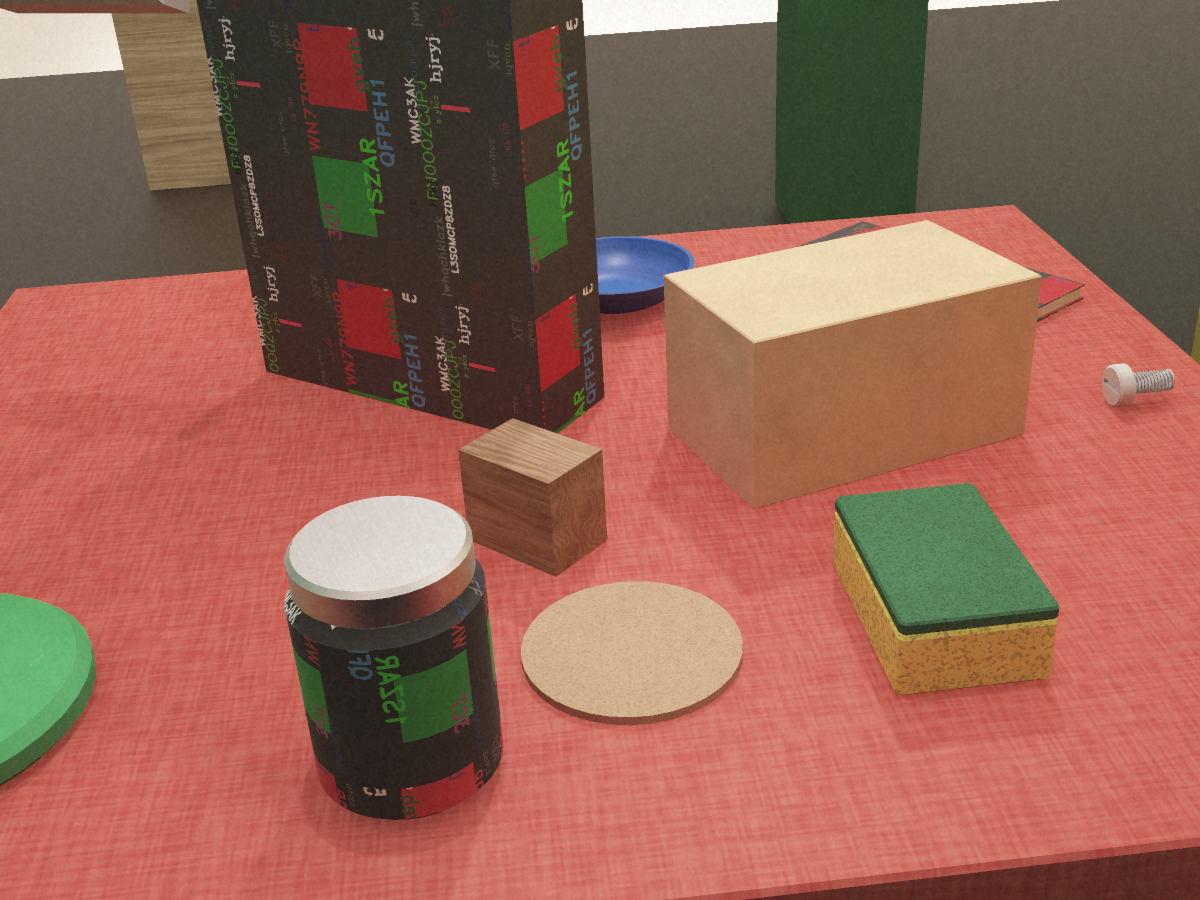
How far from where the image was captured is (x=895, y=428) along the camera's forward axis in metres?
0.668

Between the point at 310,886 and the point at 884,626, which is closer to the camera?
the point at 310,886

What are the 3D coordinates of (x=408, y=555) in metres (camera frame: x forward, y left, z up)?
(0.451, 0.064, -0.035)

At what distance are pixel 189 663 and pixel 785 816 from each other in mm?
260

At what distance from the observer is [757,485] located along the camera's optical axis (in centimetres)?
64.9

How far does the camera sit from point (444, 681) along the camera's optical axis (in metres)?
0.455

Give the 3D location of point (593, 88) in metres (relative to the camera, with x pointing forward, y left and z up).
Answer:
(4.277, 0.021, 1.144)

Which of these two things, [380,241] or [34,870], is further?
[380,241]

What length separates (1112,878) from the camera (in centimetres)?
45.9

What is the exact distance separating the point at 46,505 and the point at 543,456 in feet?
0.895

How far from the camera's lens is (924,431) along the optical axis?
0.677m

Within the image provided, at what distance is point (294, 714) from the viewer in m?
0.538

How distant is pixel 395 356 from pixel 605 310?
158 mm

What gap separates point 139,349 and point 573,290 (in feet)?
1.043

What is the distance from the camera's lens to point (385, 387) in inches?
30.39

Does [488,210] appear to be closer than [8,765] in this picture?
No

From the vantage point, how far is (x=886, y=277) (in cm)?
67.1

